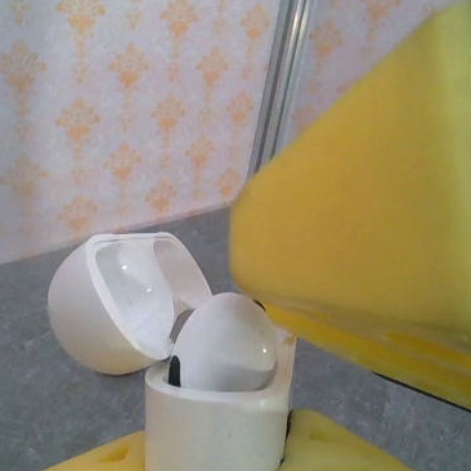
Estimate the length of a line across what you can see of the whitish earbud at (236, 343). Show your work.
Actual size ≈ 1.4 cm
Endpoints: (176, 338), (276, 347)
Size in the image = √((276 − 176)² + (347 − 338)²) = 100 px
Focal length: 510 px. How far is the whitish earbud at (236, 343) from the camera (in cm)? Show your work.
Depth = focal length × actual size ÷ size in the image = 510 × 1.4 ÷ 100 = 7.1 cm
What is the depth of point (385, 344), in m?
0.065
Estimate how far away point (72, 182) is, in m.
0.645
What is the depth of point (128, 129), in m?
0.669
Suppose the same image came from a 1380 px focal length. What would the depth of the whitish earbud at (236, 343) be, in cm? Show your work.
Depth = focal length × actual size ÷ size in the image = 1380 × 1.4 ÷ 100 = 19.3 cm
